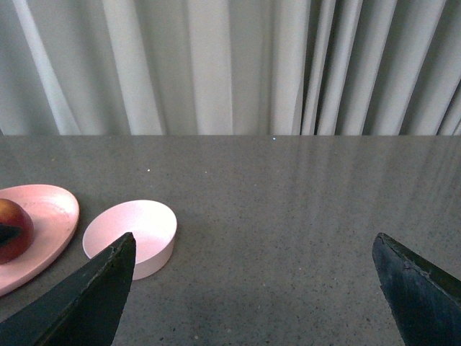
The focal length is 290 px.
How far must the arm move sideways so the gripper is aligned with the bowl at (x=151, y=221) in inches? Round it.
5 in to the left
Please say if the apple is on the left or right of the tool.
left
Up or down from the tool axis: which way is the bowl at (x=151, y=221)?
down
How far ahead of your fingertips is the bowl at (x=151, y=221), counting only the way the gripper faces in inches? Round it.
11 in
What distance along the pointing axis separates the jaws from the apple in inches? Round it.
9 in
